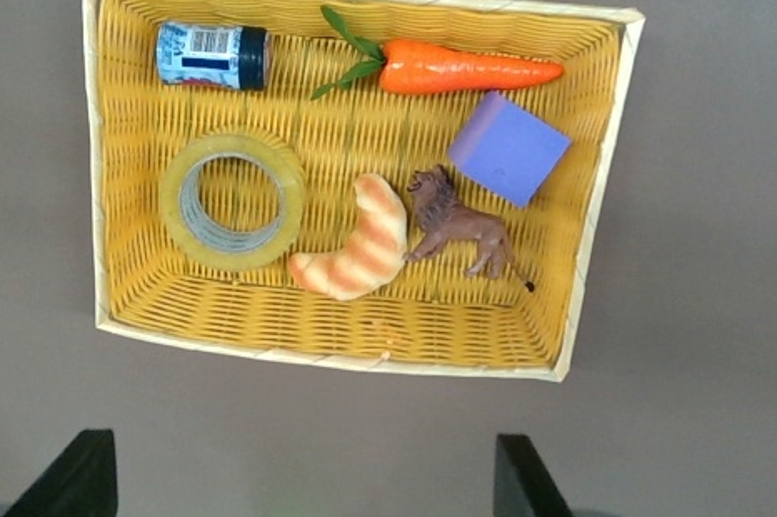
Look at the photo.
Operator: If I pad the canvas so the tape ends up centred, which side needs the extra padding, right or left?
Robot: left
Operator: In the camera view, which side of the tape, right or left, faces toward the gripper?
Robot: right
